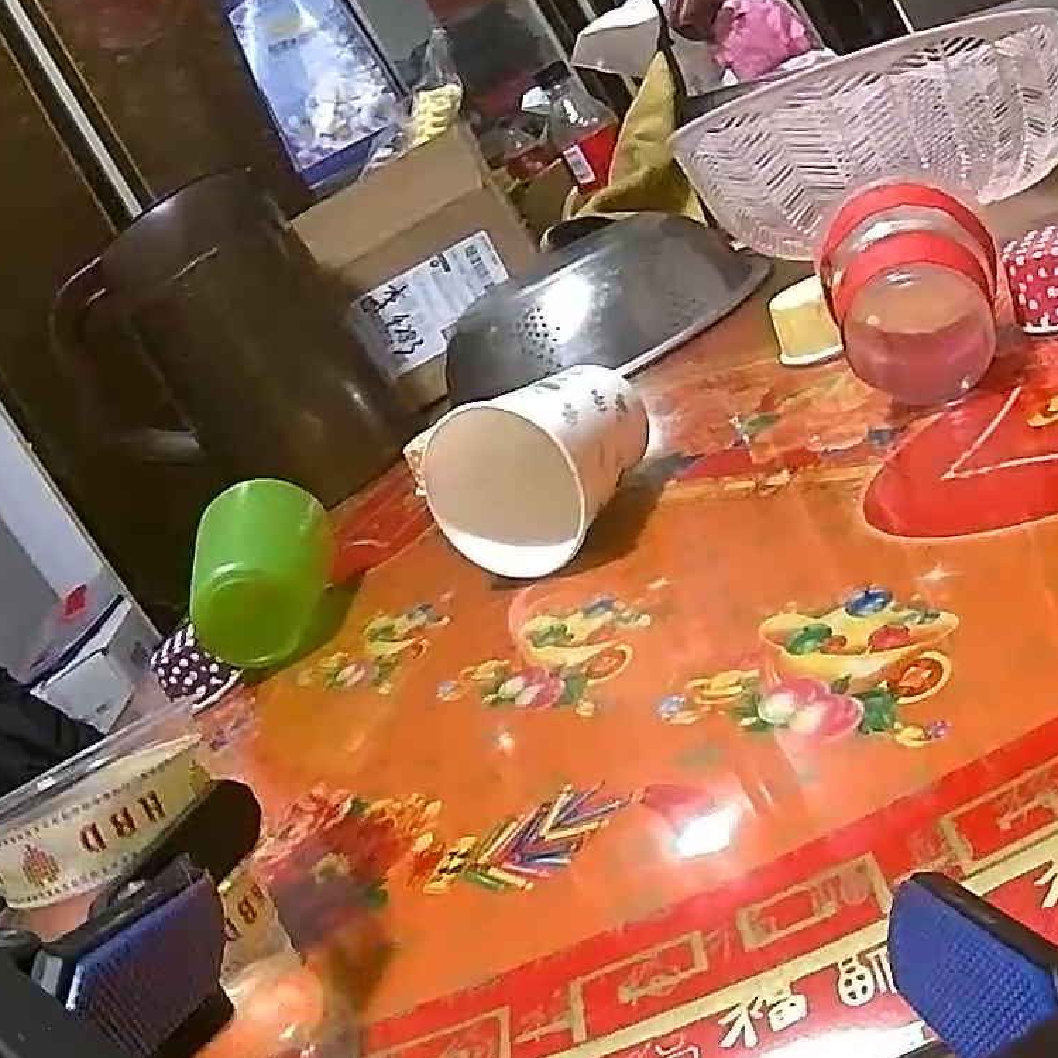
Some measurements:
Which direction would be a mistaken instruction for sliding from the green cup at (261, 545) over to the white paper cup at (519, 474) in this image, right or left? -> left
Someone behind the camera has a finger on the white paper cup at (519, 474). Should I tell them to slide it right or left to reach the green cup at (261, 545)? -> left
